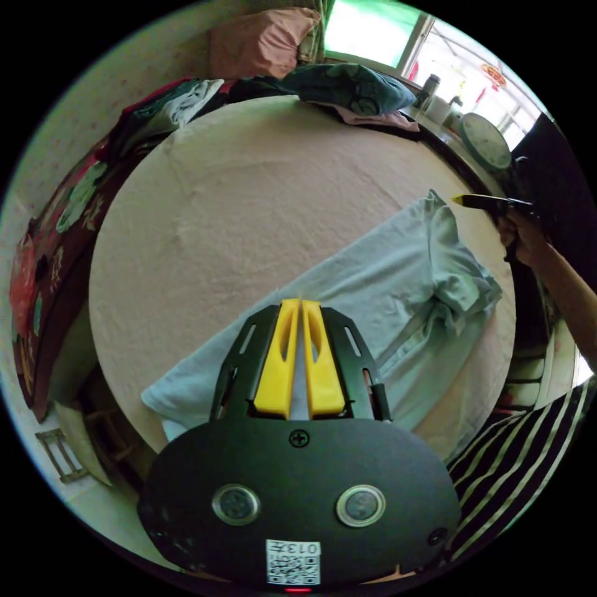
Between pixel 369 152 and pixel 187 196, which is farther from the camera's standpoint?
pixel 369 152

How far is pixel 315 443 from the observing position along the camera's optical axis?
4.4cm

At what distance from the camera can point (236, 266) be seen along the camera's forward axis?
0.209 metres

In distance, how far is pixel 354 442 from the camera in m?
0.043

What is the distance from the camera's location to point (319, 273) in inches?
8.53

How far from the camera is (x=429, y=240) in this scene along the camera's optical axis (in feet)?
0.838

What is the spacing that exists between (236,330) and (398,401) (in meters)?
0.227

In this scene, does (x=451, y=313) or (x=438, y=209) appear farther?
(x=438, y=209)

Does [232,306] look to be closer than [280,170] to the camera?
Yes

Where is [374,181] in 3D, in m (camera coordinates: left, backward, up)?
(-0.147, -0.278, 0.242)

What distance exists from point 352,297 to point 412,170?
0.415 meters

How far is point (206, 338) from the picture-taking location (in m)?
0.187

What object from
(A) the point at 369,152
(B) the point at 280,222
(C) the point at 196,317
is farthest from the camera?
(A) the point at 369,152

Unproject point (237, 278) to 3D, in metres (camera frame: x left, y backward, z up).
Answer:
(0.078, -0.206, 0.031)

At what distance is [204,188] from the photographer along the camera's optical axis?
232mm

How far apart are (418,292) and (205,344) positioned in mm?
292

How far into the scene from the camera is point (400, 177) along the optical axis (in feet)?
0.972

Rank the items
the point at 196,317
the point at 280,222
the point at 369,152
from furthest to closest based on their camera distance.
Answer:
the point at 369,152 → the point at 280,222 → the point at 196,317

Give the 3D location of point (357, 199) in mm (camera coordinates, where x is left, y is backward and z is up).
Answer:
(-97, -259, 177)

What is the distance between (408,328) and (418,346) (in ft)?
0.095

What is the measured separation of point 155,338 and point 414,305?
0.354m

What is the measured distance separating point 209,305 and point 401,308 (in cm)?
24.8

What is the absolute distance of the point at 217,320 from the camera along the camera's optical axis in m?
0.193
